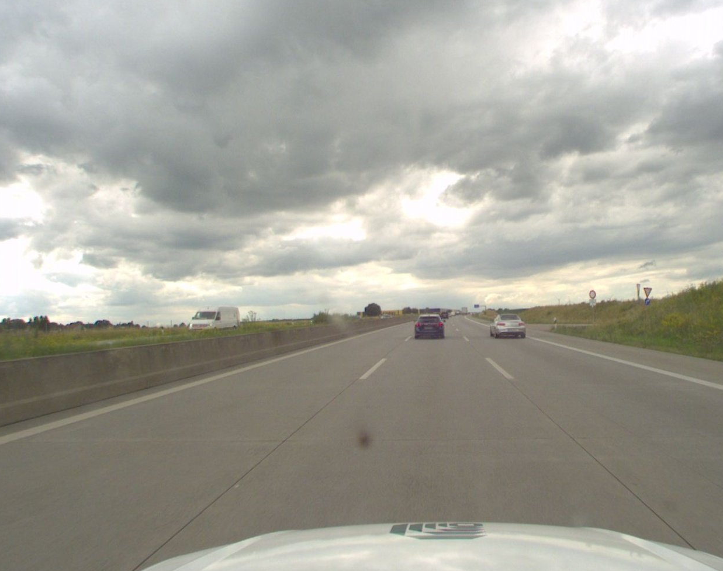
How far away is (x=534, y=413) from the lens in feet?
27.0

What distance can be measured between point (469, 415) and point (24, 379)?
6814 millimetres

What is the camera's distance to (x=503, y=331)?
3032 centimetres

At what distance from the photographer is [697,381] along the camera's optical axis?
1116 centimetres

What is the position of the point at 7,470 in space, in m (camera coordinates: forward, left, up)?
(6.17, 3.54, -1.87)

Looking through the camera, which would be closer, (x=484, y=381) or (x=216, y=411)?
(x=216, y=411)

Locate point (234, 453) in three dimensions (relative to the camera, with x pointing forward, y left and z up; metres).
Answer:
(6.48, 1.38, -1.87)

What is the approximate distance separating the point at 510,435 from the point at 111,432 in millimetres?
5328

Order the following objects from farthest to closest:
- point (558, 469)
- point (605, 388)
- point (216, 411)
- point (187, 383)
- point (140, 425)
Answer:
point (187, 383) → point (605, 388) → point (216, 411) → point (140, 425) → point (558, 469)

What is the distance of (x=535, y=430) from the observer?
277 inches

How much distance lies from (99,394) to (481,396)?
698 centimetres

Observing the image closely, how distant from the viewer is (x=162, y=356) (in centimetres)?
1369

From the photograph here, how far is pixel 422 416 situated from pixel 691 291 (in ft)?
97.5

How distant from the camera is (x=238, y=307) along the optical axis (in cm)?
5541

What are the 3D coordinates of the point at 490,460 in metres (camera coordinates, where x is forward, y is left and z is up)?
(5.64, -1.34, -1.78)

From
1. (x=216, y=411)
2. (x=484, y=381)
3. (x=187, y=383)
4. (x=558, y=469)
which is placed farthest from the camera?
(x=187, y=383)

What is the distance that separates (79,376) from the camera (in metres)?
10.6

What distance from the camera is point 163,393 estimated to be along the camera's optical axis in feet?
39.4

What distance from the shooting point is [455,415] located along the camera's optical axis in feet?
26.9

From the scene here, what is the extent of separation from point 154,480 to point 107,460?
116 cm

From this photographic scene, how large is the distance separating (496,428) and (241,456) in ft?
10.5

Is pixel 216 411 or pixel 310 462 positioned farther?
pixel 216 411
